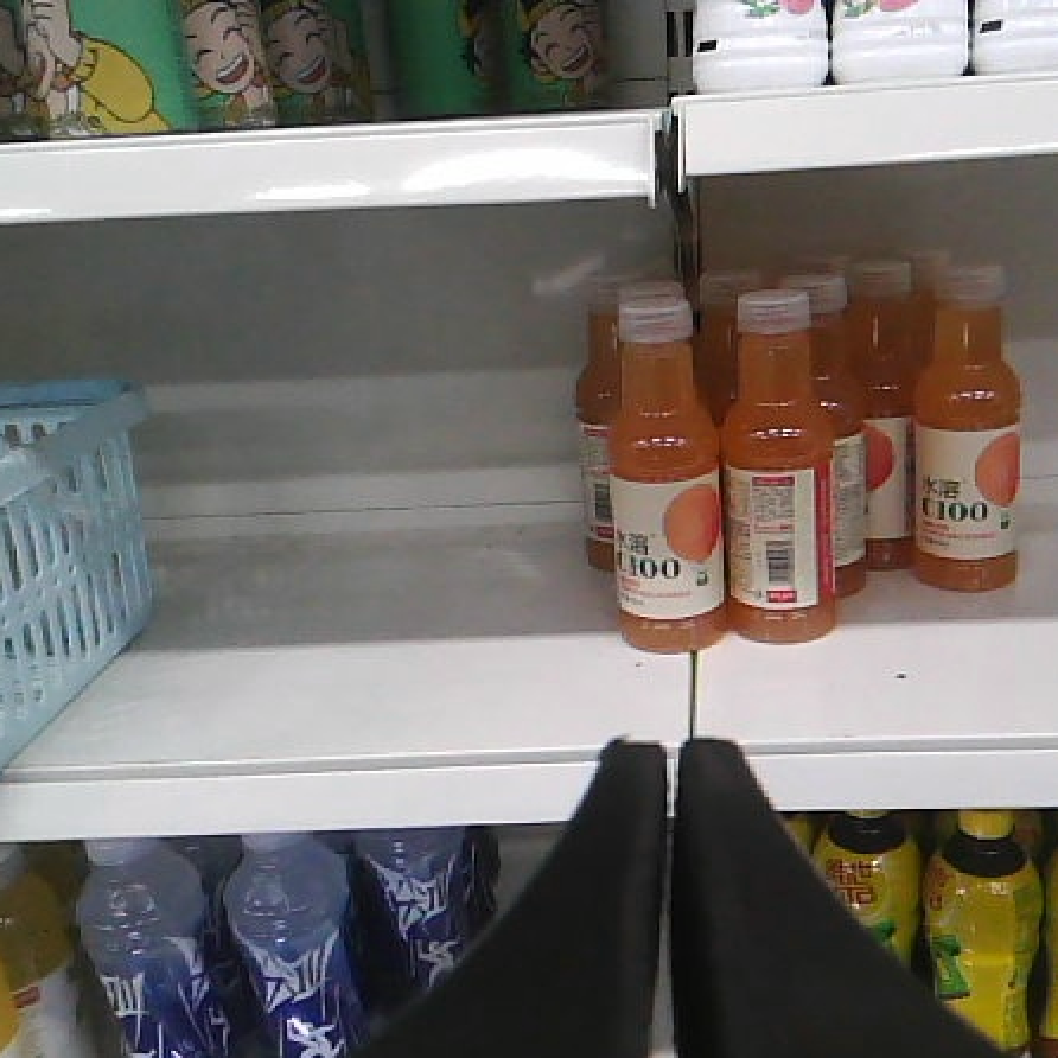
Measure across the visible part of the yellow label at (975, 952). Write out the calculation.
Actual size ~ 5.8 cm
Opposite edges: (928, 948), (1032, 957)
Apparent size = sqrt((1032 - 928)**2 + (957 - 948)**2) = 104 px
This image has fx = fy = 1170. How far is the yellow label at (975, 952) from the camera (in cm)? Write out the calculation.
Depth = focal length * actual size / apparent size = 1170 * 5.8 / 104 = 65.2 cm
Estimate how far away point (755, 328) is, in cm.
62.7
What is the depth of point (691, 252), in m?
0.827
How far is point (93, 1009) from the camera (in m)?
0.792
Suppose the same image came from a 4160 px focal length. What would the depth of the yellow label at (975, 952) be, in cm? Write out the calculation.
Depth = focal length * actual size / apparent size = 4160 * 5.8 / 104 = 232.0 cm
